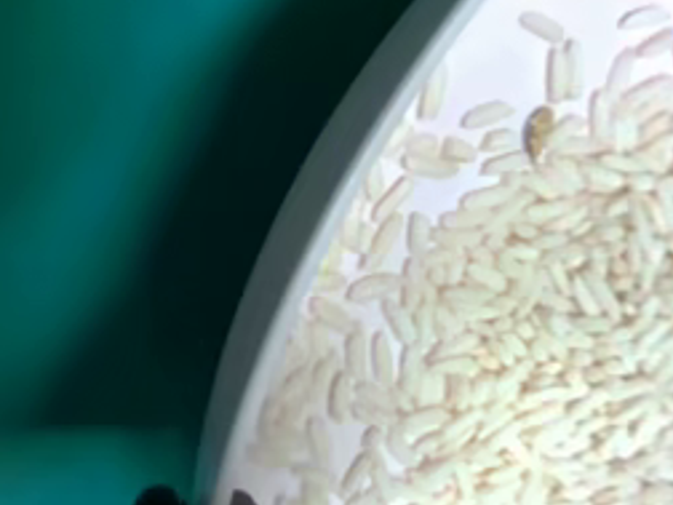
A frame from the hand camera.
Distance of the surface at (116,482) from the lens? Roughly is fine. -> 12 cm
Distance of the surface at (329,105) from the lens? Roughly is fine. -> 11 cm
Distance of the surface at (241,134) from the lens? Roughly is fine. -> 11 cm
